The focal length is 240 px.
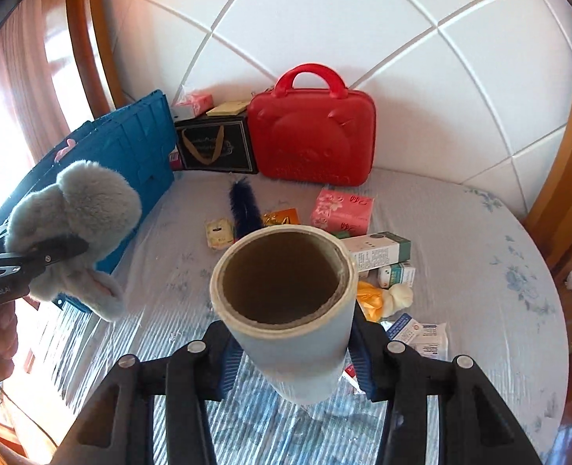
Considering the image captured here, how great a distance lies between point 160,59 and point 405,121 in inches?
32.02

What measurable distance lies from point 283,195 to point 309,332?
55.8 centimetres

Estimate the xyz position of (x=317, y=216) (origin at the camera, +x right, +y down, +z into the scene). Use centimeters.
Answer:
(6.1, -3.2, 47.5)

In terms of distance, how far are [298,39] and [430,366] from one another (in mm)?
681

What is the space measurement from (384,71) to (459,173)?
0.37 meters

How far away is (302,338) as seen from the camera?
0.06 m

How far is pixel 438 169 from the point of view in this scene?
1.962 ft

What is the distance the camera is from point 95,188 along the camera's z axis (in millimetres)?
131

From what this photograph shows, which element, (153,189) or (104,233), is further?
(153,189)

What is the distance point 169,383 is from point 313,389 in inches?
3.00

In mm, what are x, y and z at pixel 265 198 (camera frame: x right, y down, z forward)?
(-53, -85, 607)

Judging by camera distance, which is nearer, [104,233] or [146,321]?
[104,233]

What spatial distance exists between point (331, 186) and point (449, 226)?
1.046 ft

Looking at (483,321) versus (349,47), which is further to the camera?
(349,47)

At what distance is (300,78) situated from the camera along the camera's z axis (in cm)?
52.2

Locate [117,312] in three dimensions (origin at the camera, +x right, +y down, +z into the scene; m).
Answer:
(-0.156, 0.072, 0.174)

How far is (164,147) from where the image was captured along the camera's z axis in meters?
0.59

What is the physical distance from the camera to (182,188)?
692mm

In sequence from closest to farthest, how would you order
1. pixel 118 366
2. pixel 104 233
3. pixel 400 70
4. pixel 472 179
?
pixel 118 366, pixel 104 233, pixel 400 70, pixel 472 179

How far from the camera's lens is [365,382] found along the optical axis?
6.9 centimetres

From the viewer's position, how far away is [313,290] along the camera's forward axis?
0.11m

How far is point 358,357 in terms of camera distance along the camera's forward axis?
82 mm

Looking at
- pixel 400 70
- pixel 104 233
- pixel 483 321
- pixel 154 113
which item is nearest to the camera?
pixel 104 233
